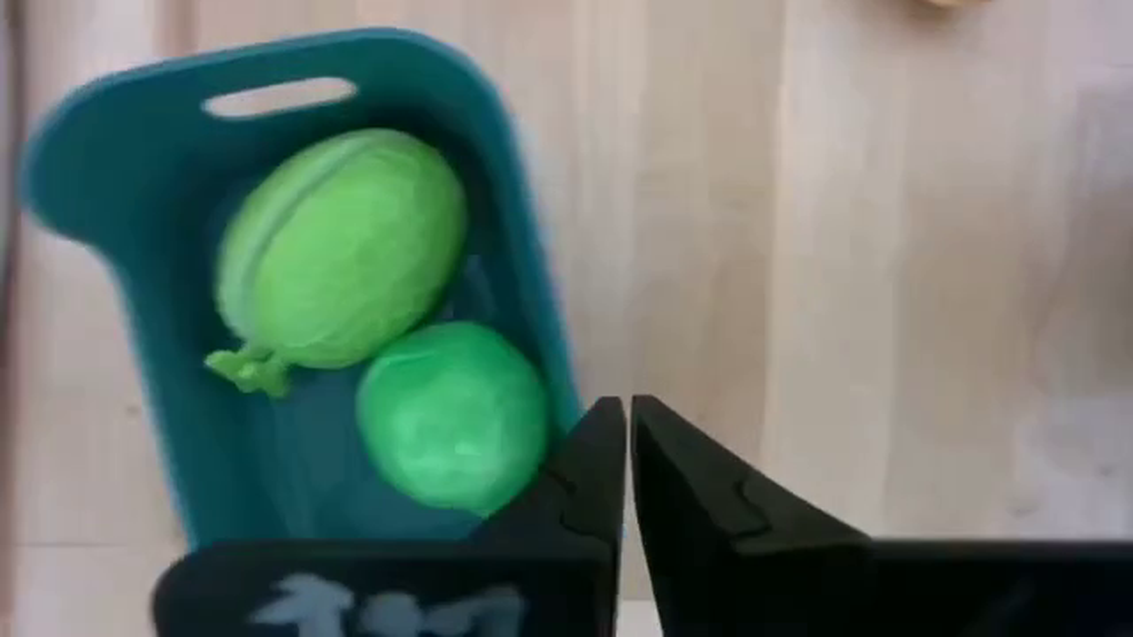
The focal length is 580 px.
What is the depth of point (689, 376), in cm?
19.1
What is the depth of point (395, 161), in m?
0.14
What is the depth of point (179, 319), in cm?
15.1
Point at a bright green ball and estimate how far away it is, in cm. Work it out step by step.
Location: (450, 416)
Endpoints: (389, 483), (521, 352)
Size in pixels = sqrt((521 - 389)^2 + (483 - 352)^2) = 186 px
Physical size ≈ 4.6 cm
Depth = focal length * physical size / size in pixels = 580 * 4.6 / 186 = 14.3 cm
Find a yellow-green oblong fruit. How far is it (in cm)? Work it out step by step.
Location: (340, 239)
Endpoints: (229, 326), (454, 172)
Size in pixels = sqrt((454 - 229)^2 + (326 - 172)^2) = 273 px
Physical size ≈ 6.9 cm
Depth = focal length * physical size / size in pixels = 580 * 6.9 / 273 = 14.7 cm
